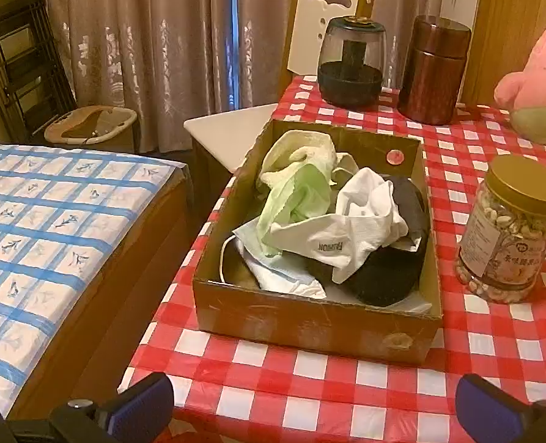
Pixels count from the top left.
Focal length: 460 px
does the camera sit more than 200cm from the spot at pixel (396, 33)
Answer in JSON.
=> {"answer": false}
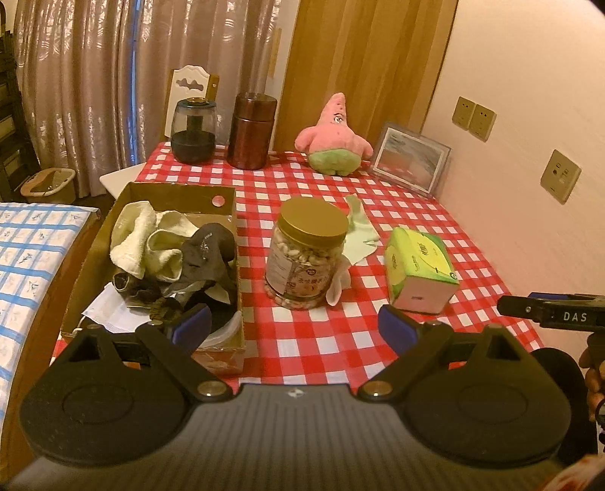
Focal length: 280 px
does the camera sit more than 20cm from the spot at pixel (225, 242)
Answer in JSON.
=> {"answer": true}
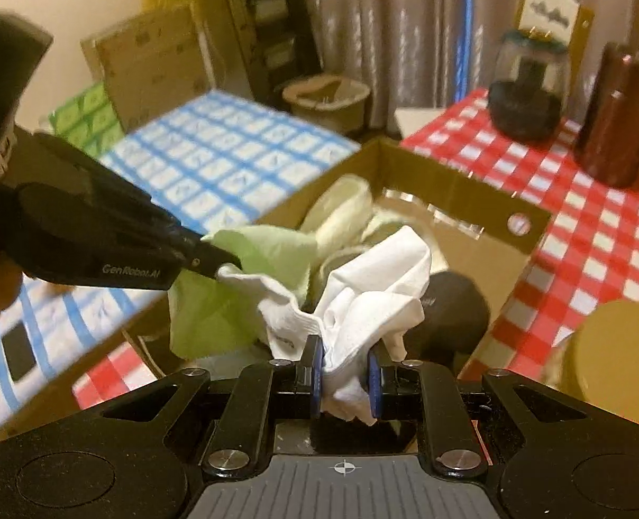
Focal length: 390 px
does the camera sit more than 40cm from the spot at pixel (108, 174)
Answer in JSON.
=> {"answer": false}
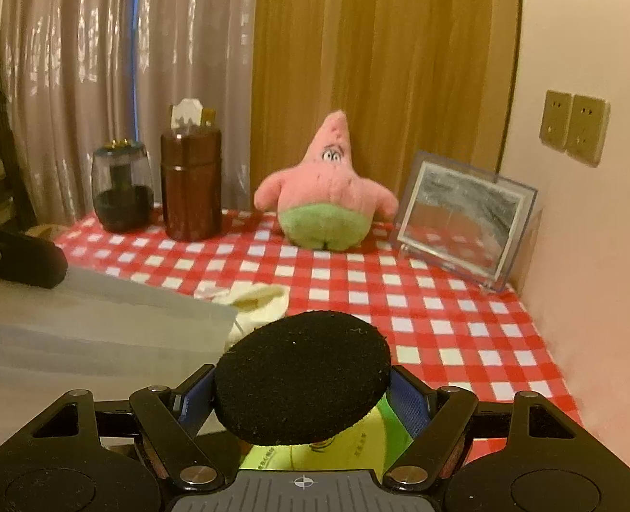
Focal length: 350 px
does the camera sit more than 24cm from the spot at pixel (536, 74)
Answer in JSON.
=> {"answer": true}
